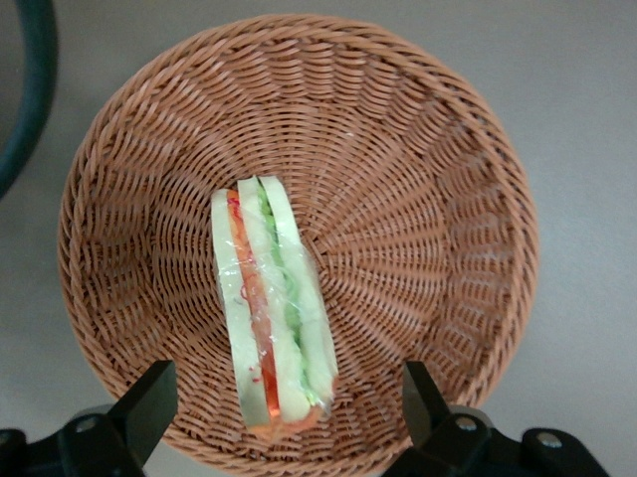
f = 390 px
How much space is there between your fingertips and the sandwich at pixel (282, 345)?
1.0 in
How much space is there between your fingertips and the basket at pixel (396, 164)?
6.3 in
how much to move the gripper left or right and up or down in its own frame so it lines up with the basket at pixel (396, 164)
2.5 in to the right, 3.5 in up
